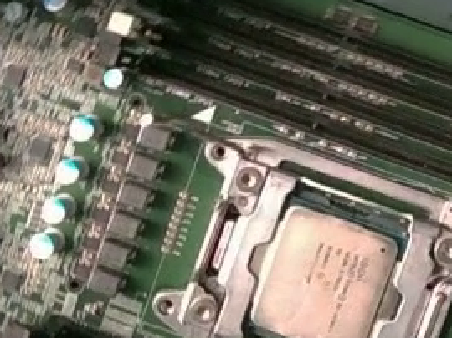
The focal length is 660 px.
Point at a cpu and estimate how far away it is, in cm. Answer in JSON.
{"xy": [332, 275], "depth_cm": 21.5}
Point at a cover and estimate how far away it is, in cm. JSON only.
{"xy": [236, 240], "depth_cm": 21.7}
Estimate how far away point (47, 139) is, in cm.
22.6
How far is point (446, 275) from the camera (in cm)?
21.8
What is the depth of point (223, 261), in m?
0.218
